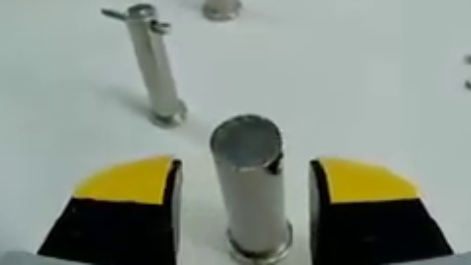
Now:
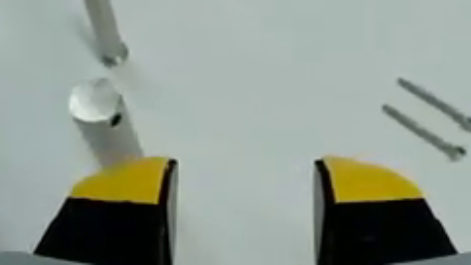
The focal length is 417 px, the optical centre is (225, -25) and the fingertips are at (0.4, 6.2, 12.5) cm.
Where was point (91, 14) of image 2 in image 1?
[143, 69]
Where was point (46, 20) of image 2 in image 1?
[73, 95]
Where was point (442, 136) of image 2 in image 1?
out of view
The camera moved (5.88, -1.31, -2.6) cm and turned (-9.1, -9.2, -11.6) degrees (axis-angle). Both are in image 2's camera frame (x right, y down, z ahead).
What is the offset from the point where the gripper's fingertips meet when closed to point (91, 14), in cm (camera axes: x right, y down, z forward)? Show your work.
Same point in image 1: (143, 69)
Lens distortion: small
Without the rotation = (143, 69) rotated by (9.1, 9.2, 11.6) degrees = (202, -11)
Parallax in x = 202 - 91 = 111 px
Pixels from centre = 202 - 225 = -23 px
Depth = (focal length * move right - pixels from centre * move ahead) / parallax = (417 * 5.88 - (-23) * (-2.6)) / 111 = (2451.96 - 59.8) / 111 = 2392.16 / 111 = 21.6 cm
Right of the camera: about -7.2 cm
Down from the camera: about 2.1 cm
From the fingertips = (right, down, depth) - fingertips = (-7.2, 2.1, 21.6) - (0.4, 6.2, 12.5) = (-7.6, -4.1, 9.1) cm
Between the fingers? no
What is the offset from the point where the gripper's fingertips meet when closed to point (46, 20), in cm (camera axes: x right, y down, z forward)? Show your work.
Same point in image 1: (73, 95)
Lens distortion: large, but it mostly cancels out here
Without the rotation = (73, 95) rotated by (9.1, 9.2, 11.6) degrees = (135, -1)
Parallax in x = 135 - 46 = 89 px
Pixels from centre = 135 - 225 = -90 px
Depth = (focal length * move right - pixels from centre * move ahead) / parallax = (417 * 5.88 - (-90) * (-2.6)) / 89 = (2451.96 - 234) / 89 = 2217.96 / 89 = 24.9 cm
Right of the camera: about -11.5 cm
Down from the camera: about 2.9 cm
From the fingertips = (right, down, depth) - fingertips = (-11.5, 2.9, 24.9) - (0.4, 6.2, 12.5) = (-11.9, -3.3, 12.4) cm
Between the fingers? no
